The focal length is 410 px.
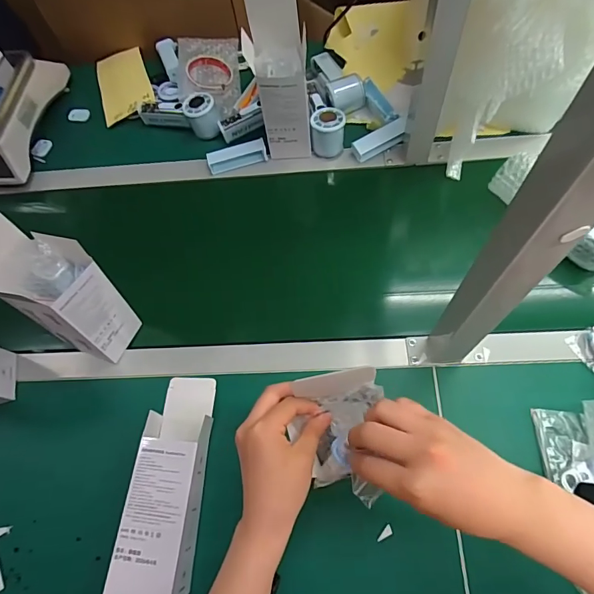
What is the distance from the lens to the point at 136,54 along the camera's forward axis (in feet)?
2.631

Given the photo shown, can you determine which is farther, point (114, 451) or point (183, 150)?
point (183, 150)

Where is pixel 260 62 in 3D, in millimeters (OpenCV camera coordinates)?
(-51, -325, 573)

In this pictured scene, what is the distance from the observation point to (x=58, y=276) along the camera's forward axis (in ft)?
1.583

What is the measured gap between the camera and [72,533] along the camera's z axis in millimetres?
514

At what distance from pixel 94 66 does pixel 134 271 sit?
439 millimetres

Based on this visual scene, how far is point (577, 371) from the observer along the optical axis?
1.763 feet

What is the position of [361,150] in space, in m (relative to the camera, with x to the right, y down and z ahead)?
(0.107, -0.242, 0.684)

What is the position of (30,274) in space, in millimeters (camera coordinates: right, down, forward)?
(-294, -25, 456)

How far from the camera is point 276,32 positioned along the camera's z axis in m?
0.557

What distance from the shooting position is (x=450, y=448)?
0.271m

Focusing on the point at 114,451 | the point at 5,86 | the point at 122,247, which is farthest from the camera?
the point at 122,247

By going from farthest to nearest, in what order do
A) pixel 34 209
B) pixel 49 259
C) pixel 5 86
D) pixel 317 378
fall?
pixel 34 209 > pixel 5 86 > pixel 49 259 > pixel 317 378

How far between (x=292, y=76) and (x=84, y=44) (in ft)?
1.711

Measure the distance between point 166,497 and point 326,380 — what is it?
0.239 metres

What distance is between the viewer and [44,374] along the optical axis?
65.5cm

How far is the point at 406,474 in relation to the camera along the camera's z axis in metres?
0.266

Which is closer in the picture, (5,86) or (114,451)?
(114,451)

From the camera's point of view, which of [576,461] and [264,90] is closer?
[576,461]

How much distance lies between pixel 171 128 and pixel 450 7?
0.504 meters

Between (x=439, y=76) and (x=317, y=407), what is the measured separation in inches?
17.99

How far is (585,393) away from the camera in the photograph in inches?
20.91

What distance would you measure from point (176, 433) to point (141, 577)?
0.542 feet
